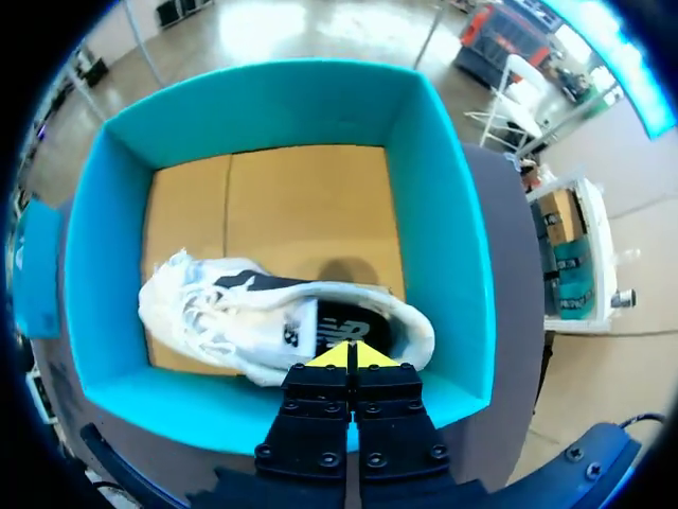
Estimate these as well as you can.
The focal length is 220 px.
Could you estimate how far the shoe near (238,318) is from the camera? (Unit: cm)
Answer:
13.7
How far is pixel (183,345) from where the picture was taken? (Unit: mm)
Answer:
126
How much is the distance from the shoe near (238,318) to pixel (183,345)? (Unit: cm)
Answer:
5.8
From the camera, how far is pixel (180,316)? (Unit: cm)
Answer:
12.8
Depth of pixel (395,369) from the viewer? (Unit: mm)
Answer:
87
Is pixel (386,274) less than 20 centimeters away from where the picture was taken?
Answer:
no
